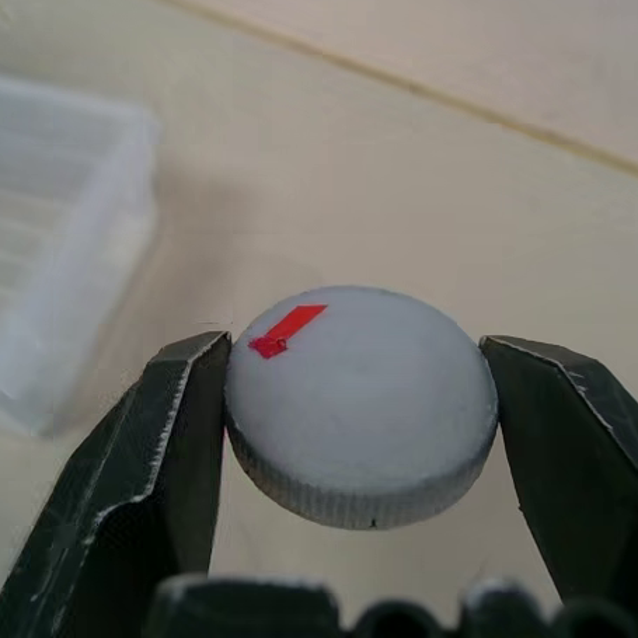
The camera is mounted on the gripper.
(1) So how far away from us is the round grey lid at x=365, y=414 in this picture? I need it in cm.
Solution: Maybe 8.4 centimeters.
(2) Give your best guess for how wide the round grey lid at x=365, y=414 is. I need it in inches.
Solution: Looks like 1.7 inches.
